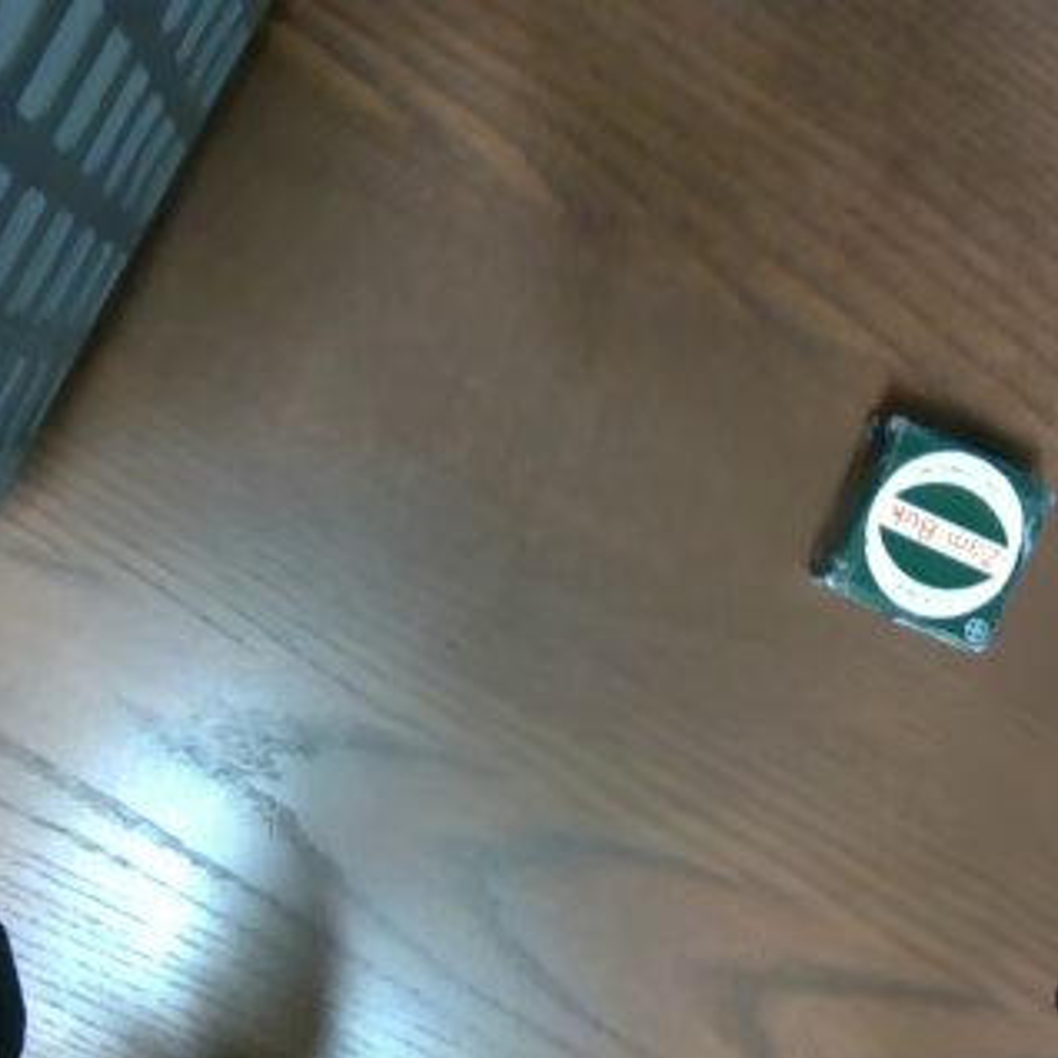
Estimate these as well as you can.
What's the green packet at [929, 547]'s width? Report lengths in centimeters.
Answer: Around 6.3 cm
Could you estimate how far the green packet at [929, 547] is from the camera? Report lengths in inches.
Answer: Around 14.3 in
